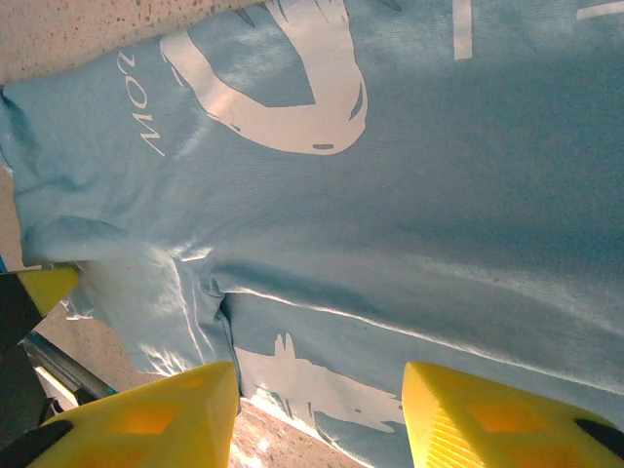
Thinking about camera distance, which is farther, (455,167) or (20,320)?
(20,320)

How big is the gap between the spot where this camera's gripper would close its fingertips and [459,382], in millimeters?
33

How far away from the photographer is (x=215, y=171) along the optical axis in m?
0.19

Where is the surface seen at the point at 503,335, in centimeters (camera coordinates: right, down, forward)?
(6.7, 3.4, 13.3)

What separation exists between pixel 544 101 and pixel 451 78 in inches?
1.01

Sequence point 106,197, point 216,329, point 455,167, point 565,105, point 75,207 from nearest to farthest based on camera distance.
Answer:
point 565,105, point 455,167, point 216,329, point 106,197, point 75,207

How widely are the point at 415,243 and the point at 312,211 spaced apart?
46 millimetres

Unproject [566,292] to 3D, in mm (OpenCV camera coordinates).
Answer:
(78, 17, 116)

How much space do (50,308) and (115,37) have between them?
7.54 inches

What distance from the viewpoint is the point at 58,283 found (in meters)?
0.28

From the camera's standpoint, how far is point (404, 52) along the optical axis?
0.11m

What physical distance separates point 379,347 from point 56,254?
0.26 m

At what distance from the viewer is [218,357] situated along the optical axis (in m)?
0.24

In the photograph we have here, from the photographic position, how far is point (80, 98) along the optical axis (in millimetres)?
234

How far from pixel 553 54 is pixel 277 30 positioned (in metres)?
0.09

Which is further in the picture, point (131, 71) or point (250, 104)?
point (131, 71)

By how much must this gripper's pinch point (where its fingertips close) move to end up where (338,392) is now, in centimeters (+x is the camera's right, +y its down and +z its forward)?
(1.2, 4.5, 10.3)

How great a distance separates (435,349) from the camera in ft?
0.50

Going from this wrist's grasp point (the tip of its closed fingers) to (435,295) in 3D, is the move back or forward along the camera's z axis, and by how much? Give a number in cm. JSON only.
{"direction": "forward", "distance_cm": 5.0}

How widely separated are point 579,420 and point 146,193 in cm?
22.3

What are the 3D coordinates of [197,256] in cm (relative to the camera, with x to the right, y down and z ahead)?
(-6.5, 1.1, 21.5)

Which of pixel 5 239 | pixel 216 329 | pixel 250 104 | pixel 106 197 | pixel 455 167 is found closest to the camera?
pixel 455 167

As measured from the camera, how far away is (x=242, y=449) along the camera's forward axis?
11.56 inches

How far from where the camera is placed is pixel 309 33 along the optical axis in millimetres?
127

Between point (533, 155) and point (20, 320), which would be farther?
point (20, 320)

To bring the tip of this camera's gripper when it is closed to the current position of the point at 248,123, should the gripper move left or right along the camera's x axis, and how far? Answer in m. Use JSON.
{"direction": "left", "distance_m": 0.029}

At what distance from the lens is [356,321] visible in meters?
0.17
